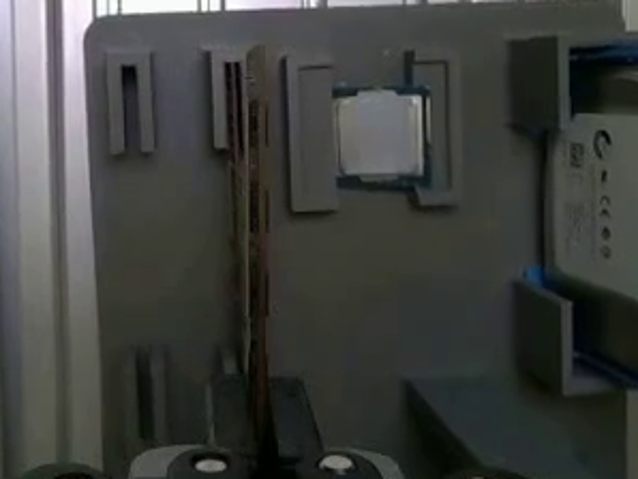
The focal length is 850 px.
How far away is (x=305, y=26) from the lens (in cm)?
30.8

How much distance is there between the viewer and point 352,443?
0.338 m

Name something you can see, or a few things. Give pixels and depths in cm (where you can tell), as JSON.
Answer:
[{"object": "processor chip", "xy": [375, 133], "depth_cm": 31.2}, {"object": "grey fixture", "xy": [365, 326], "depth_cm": 33.2}, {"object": "ram", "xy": [255, 238]}]

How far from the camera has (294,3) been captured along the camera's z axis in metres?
0.314

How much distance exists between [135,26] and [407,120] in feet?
0.343

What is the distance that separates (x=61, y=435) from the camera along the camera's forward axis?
1.060 ft

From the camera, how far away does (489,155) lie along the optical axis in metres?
0.330

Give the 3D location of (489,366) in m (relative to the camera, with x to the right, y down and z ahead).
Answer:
(0.064, 0.048, 0.346)

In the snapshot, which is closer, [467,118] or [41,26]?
[41,26]

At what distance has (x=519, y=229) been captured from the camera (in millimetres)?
338

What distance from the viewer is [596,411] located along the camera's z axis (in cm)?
35.9

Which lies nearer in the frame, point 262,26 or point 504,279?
point 262,26

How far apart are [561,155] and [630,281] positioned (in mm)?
53

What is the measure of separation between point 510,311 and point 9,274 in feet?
0.630

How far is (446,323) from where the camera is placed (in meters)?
0.339

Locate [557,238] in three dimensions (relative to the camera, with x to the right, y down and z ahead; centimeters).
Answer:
(8.6, -0.1, 32.5)

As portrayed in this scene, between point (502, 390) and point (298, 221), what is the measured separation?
0.100 m
